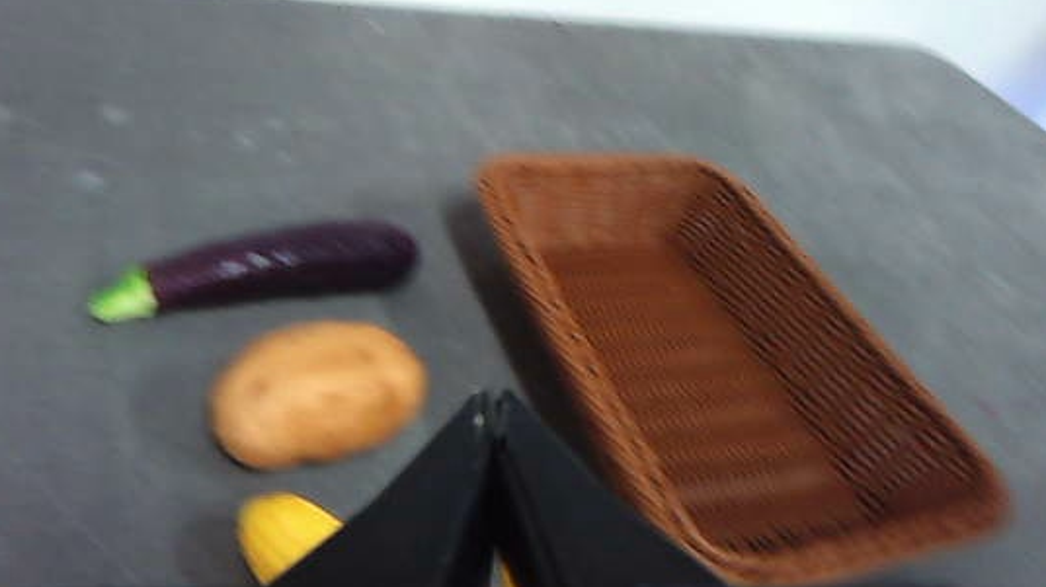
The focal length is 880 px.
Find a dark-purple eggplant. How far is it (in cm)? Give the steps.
Position in the image: (252, 268)
Edge pixels: (247, 235), (255, 298)
Apparent size = √((255 - 247)² + (298 - 235)²) = 64 px
Actual size ≈ 3.4 cm
Depth = focal length × actual size / apparent size = 880 × 3.4 / 64 = 46.8 cm
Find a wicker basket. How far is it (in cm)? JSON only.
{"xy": [732, 357], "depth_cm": 53.6}
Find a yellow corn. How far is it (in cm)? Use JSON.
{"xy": [289, 533], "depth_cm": 34.0}
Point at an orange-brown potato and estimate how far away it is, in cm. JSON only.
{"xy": [319, 391], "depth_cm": 37.6}
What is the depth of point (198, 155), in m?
0.56
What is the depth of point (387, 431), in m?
0.40
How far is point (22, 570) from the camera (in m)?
0.34
